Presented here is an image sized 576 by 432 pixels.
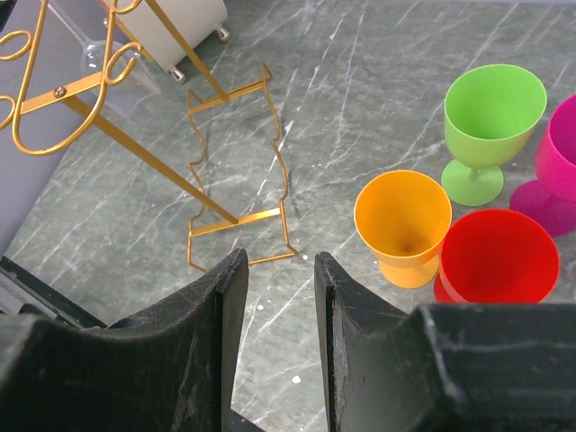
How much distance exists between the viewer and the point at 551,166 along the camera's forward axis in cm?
30.2

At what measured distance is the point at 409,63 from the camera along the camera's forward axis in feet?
1.836

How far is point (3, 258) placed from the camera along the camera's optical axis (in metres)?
0.721

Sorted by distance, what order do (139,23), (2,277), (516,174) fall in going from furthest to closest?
(2,277), (139,23), (516,174)

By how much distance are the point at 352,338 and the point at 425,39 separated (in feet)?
2.037

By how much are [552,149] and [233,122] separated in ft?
1.603

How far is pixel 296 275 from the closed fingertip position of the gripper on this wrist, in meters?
0.355

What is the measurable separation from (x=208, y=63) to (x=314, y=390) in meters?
0.624

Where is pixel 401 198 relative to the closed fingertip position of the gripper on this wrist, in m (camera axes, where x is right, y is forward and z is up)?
(0.110, 0.205, 0.032)

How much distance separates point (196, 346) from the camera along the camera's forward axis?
7.8 cm

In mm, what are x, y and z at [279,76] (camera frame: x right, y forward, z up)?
(-28, 642, 250)

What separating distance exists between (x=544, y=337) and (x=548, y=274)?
294 mm

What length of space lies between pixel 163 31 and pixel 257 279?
0.449m

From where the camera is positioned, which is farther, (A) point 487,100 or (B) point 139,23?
(B) point 139,23

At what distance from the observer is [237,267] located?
0.415ft

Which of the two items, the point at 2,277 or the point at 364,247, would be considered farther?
the point at 2,277

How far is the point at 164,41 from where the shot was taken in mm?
614

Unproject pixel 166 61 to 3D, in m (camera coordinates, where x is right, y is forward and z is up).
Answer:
(-0.238, 0.654, 0.282)

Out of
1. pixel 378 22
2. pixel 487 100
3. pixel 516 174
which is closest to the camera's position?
pixel 487 100

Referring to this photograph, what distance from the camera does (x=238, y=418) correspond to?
0.458m

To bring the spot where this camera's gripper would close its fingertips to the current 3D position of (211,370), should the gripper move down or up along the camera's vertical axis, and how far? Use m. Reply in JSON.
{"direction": "down", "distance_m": 0.023}

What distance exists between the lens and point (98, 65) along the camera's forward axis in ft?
1.309

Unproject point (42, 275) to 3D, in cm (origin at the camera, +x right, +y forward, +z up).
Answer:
(-47.8, 66.4, -11.8)

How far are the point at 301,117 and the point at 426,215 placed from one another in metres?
0.309

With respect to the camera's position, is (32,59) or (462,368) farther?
(32,59)

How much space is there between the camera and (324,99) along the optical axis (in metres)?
0.590

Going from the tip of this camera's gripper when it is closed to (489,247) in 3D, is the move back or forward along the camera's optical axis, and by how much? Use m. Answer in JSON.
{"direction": "forward", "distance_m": 0.177}
